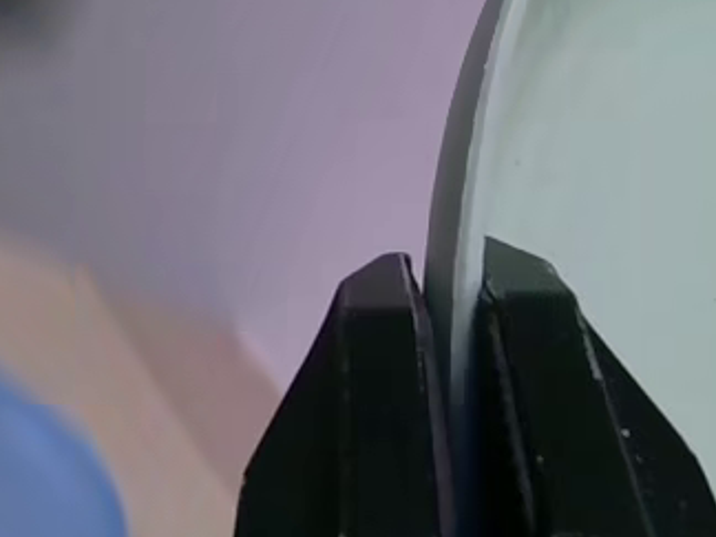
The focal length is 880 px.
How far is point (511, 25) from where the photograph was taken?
8.6cm

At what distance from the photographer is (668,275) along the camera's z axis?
13.2 cm

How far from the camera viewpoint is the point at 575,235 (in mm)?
122

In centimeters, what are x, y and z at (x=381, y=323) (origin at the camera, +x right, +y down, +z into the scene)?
(0.2, 0.5, 7.4)

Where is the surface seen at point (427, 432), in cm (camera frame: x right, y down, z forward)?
(0.5, 1.2, 6.6)

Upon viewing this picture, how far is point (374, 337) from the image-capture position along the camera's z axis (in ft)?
0.240

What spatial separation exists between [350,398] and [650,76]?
0.291ft

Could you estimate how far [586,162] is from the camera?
0.410 feet

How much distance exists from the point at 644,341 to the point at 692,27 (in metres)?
0.052

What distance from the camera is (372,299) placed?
0.077m

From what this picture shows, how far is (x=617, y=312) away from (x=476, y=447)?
2.35 inches

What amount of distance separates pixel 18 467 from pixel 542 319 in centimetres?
42.6

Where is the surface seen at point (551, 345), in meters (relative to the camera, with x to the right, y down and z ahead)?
(0.016, 0.006, 0.072)

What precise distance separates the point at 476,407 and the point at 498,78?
0.105 feet

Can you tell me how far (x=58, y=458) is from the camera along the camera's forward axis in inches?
17.94

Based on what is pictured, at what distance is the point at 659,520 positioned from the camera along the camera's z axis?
0.063 m

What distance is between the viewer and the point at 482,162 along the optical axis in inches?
3.24
